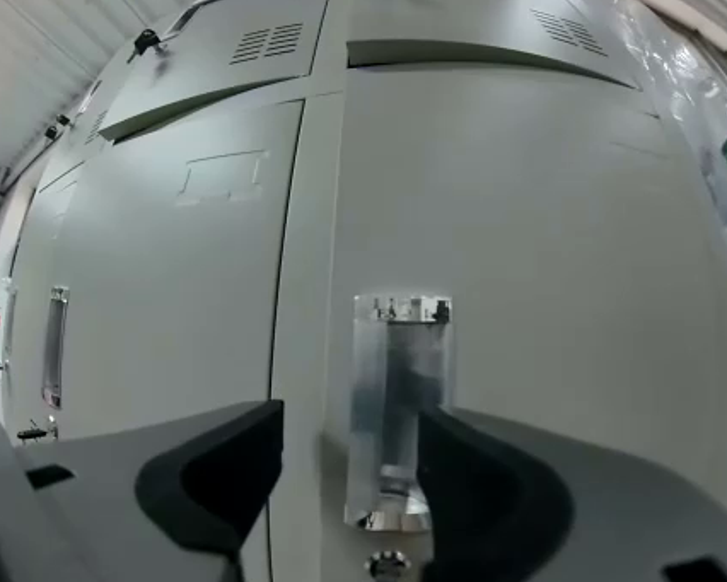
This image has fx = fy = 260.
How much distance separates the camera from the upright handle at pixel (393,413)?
10.9cm.

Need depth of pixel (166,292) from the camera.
13.7cm.

